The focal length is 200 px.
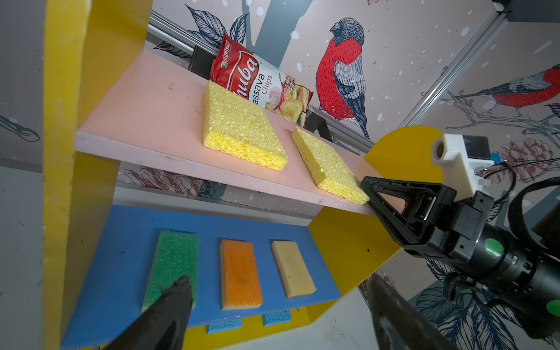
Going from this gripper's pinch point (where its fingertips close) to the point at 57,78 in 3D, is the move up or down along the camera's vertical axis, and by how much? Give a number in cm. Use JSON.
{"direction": "up", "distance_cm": 8.9}

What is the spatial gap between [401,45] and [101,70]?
30.72 inches

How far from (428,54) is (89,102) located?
895 mm

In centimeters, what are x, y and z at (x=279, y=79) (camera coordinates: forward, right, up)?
(47.3, 0.3, 20.5)

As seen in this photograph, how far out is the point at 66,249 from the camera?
14.2 centimetres

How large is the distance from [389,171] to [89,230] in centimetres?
52.3

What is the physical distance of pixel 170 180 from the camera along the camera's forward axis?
2.113 ft

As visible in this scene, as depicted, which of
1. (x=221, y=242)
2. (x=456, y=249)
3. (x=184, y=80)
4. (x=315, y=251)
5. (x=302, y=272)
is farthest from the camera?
(x=315, y=251)

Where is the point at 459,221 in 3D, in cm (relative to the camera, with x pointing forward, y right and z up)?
(18.3, 16.8, -4.4)

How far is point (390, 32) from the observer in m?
0.59

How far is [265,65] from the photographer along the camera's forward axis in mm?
456

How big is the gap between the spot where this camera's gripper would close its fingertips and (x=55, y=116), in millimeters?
131

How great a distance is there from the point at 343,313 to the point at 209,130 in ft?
2.36

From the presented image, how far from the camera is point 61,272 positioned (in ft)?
0.50

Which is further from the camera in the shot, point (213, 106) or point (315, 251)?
point (315, 251)

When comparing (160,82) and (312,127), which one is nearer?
(160,82)

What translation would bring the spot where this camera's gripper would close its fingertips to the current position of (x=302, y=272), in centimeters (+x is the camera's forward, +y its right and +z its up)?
(35.1, 5.5, -16.4)

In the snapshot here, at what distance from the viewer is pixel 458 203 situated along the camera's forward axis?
196mm

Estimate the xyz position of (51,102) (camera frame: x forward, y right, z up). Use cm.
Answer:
(9.2, -10.6, 3.0)

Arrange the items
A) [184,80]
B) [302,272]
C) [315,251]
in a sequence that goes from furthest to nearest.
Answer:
[315,251] > [302,272] > [184,80]

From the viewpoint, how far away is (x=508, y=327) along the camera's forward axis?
49.1 cm

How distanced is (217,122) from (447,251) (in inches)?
9.16

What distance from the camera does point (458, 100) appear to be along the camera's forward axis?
688mm

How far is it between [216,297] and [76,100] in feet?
1.09

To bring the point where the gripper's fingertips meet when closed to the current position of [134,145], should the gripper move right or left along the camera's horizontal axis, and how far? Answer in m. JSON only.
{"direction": "left", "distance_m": 0.084}

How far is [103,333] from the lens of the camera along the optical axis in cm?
23.7

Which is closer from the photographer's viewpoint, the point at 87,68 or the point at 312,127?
the point at 87,68
